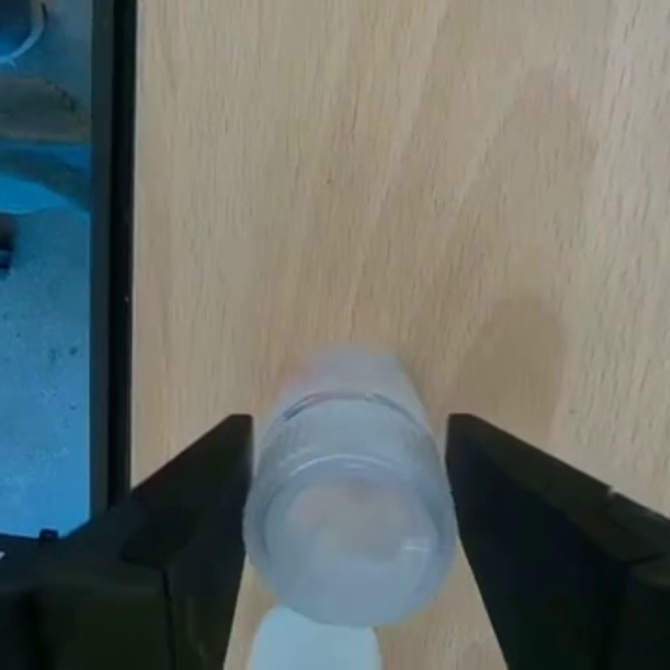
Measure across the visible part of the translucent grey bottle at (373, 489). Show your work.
Physical size: about 2.9 cm
Endpoints: (250, 489), (449, 489)
Size in the image = 449 - 250 = 199 px
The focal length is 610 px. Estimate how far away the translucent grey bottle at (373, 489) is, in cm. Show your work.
Distance = focal length * physical size / size in the image = 610 * 2.9 / 199 = 8.9 cm
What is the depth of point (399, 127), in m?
0.133
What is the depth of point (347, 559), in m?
0.088
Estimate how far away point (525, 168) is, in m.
0.132
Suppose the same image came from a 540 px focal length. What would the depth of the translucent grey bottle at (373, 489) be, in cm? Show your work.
Distance = focal length * physical size / size in the image = 540 * 2.9 / 199 = 7.9 cm
